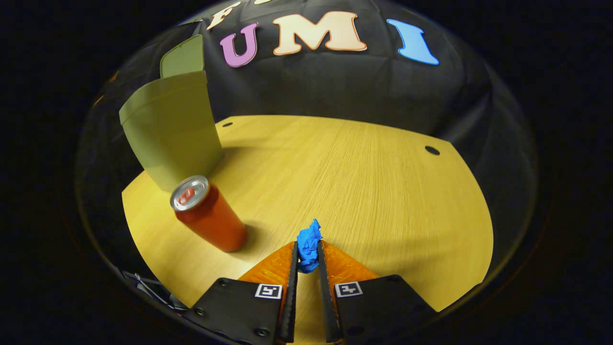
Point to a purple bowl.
not in view
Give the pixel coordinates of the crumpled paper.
x=309, y=244
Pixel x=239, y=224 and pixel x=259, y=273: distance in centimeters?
12.1
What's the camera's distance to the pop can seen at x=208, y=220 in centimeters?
13.1
